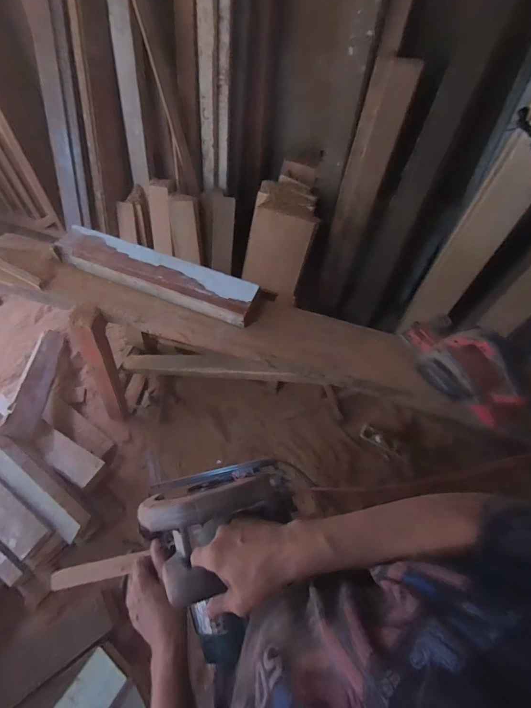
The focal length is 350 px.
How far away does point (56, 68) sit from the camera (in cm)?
101.7

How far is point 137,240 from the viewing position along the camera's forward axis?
4.477 feet

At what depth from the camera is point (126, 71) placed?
1000mm

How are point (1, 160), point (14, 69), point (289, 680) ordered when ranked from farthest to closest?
point (1, 160), point (14, 69), point (289, 680)

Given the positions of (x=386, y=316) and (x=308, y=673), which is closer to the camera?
(x=308, y=673)

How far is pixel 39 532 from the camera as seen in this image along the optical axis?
106.9cm

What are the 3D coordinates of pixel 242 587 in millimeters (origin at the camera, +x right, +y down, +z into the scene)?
(-27, 255, 392)

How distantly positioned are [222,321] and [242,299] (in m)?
0.076

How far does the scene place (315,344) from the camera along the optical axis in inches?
33.67

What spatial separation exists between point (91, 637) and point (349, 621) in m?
1.096

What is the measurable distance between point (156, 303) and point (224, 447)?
78.7 centimetres

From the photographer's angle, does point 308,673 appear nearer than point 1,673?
Yes

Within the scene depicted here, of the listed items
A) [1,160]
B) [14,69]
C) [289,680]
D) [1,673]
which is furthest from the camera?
[1,160]

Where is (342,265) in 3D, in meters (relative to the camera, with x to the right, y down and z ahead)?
(0.302, -0.357, 1.393)

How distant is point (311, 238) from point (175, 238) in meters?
0.505

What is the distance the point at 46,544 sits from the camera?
1.077 meters

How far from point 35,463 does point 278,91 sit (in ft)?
4.789

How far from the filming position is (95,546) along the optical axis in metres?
1.186

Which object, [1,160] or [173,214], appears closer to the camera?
[173,214]

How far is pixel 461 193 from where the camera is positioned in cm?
118.9

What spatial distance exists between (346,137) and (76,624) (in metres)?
1.663

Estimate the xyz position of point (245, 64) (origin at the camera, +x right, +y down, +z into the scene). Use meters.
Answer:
(-0.064, -0.886, 1.033)

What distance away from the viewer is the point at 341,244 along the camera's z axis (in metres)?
1.336
